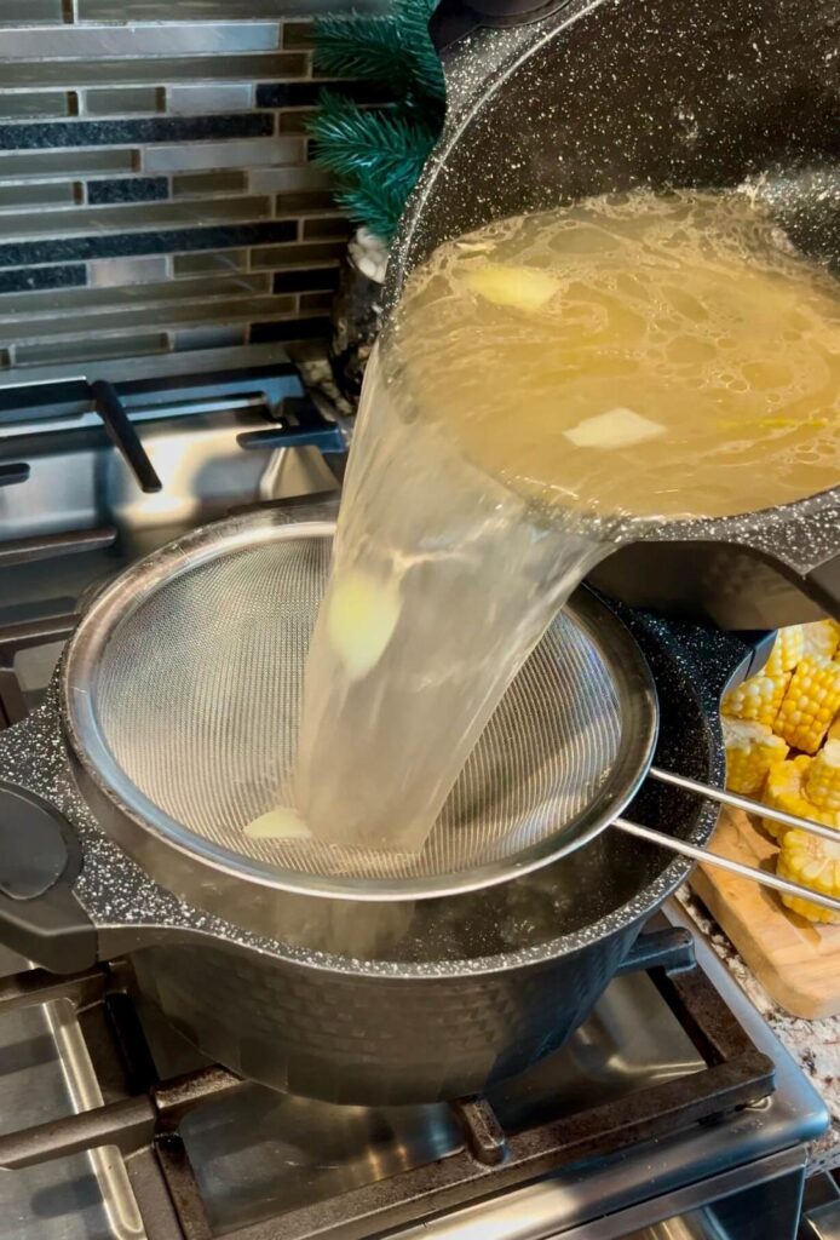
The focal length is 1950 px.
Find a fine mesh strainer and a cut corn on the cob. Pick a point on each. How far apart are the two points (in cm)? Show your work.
Fine mesh strainer: pixel (242, 704), depth ≈ 83.9 cm
Cut corn on the cob: pixel (749, 755), depth ≈ 86.8 cm
Offset across the image ≈ 22.4 cm
Depth offset = 86.8 - 83.9 = 2.9 cm
Straight-line distance = sqrt(offset across the image^2 + depth offset^2) = sqrt(22.4^2 + 2.9^2) = 22.6 cm
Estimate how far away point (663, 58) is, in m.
0.767
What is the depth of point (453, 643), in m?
0.763
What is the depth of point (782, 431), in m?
0.730
